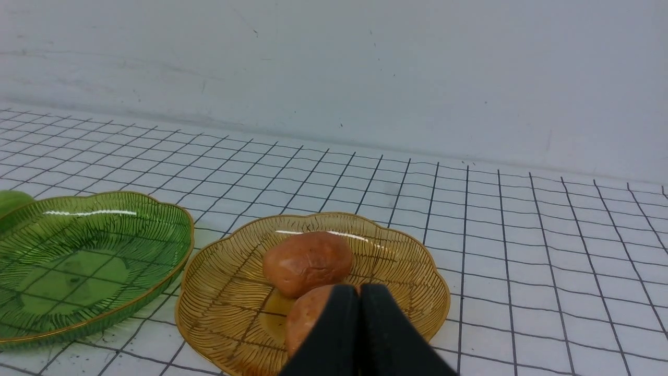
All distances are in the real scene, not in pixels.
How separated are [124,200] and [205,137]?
1.074 ft

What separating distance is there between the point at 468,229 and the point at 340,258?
0.718ft

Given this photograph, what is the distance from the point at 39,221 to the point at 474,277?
512 millimetres

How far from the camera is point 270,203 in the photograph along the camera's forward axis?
67.3 cm

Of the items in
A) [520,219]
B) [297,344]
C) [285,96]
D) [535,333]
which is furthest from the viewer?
[285,96]

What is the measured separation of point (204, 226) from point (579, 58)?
58.2 cm

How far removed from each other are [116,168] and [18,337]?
16.27 inches

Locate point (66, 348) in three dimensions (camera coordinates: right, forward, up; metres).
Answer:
(-0.249, 0.426, -0.136)

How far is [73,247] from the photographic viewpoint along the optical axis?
56.0 cm

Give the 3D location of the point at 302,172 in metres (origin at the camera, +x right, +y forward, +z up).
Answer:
(-0.067, 0.764, 0.039)

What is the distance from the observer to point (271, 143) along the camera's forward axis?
34.36 inches

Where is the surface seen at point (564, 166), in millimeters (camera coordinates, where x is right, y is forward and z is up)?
(359, 776, 49)

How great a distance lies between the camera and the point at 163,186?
0.713 m

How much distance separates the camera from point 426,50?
750 millimetres

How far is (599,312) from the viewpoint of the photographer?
0.483 m

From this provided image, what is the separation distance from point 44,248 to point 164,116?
45.1cm

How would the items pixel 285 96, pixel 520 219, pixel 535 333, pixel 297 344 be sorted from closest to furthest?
pixel 297 344, pixel 535 333, pixel 520 219, pixel 285 96

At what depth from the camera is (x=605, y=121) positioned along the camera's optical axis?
0.725m

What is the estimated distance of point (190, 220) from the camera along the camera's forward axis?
0.552 metres

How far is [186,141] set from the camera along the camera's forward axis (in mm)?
876

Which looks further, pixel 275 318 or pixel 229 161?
pixel 229 161

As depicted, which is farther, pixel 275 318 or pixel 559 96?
pixel 559 96

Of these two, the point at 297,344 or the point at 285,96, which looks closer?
the point at 297,344
